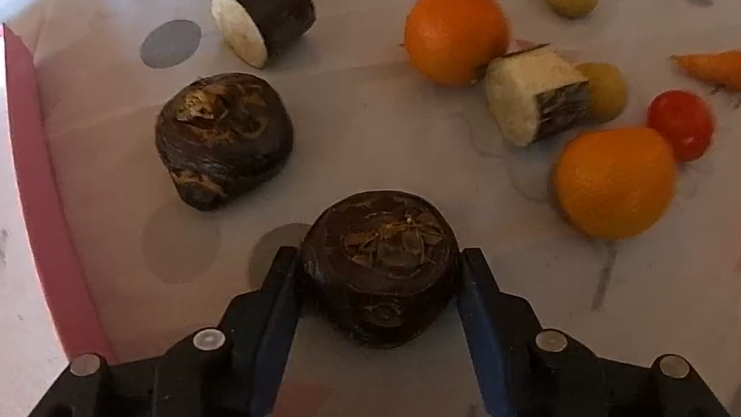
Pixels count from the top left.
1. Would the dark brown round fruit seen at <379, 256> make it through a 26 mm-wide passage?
No.
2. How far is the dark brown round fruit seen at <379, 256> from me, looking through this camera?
It's roughly 4.1 in from the lens.
